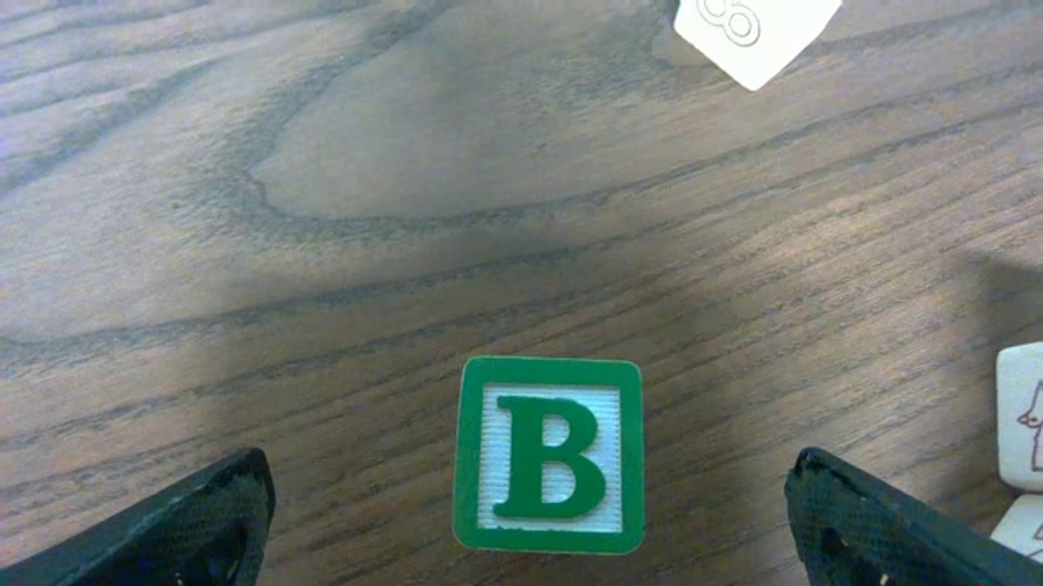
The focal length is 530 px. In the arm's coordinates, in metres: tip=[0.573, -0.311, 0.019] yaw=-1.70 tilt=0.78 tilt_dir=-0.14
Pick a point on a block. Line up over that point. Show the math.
Block: pixel (548, 482)
Going straight down, the gripper lands at: (520, 480)
Gap right in the picture: about 0.004 m
Gap up in the picture: about 0.001 m
Picture right, in the arm's axes = (cos(yaw), sin(yaw)) = (cos(-1.70), sin(-1.70)) = (-0.129, -0.992)
Picture up, in the arm's axes = (-sin(yaw), cos(yaw)) = (0.992, -0.129)
Move = gap right * picture right + gap up * picture up = 0.004 * (-0.129, -0.992) + 0.001 * (0.992, -0.129) = (0.000, -0.004) m
New position = tip + move = (0.573, -0.311) + (0.000, -0.004) = (0.573, -0.315) m
Length of the move = sqrt(0.000^2 + (-0.004)^2) = 0.004 m
Lined up already (within 0.02 m)? 0.004 < 0.02, so yes
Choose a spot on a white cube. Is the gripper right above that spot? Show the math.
White cube: pixel (1019, 529)
Going straight down, the gripper lands at: (520, 480)
Gap right in the picture: about 0.100 m
Gap up in the picture: about -0.008 m
Picture right, in the arm's axes = (cos(yaw), sin(yaw)) = (cos(-1.70), sin(-1.70)) = (-0.129, -0.992)
Picture up, in the arm's axes = (-sin(yaw), cos(yaw)) = (0.992, -0.129)
Move = gap right * picture right + gap up * picture up = 0.100 * (-0.129, -0.992) + (-0.008) * (0.992, -0.129) = (-0.021, -0.098) m
New position = tip + move = (0.573, -0.311) + (-0.021, -0.098) = (0.552, -0.409) m
Length of the move = sqrt((-0.021)^2 + (-0.098)^2) = 0.100 m
Lined up (within 0.02 m)? 0.100 >= 0.02, so no
